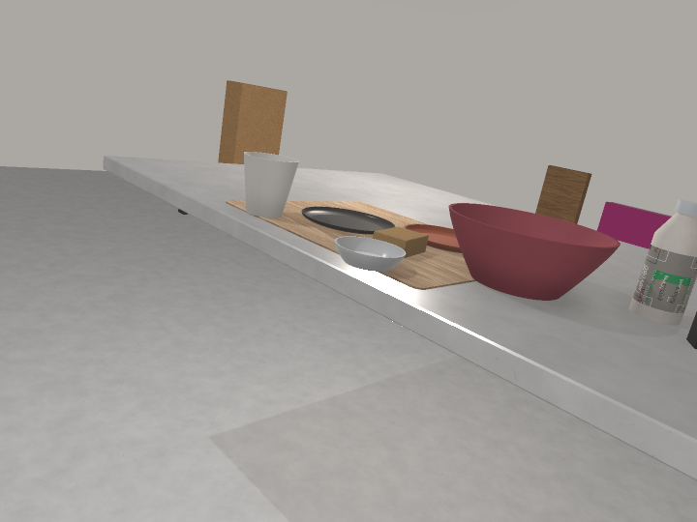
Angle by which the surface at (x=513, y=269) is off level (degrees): 58
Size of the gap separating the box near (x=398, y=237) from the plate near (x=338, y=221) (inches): 0.8
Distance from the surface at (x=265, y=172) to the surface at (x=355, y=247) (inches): 7.2
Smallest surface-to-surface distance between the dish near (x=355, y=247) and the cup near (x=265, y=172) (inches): 6.3
